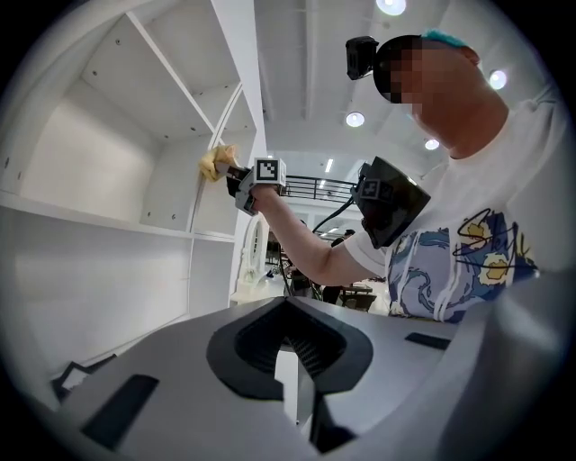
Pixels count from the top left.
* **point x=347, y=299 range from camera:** 2.168 m
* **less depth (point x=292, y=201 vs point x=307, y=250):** point x=307, y=250
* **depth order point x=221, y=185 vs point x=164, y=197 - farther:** point x=221, y=185
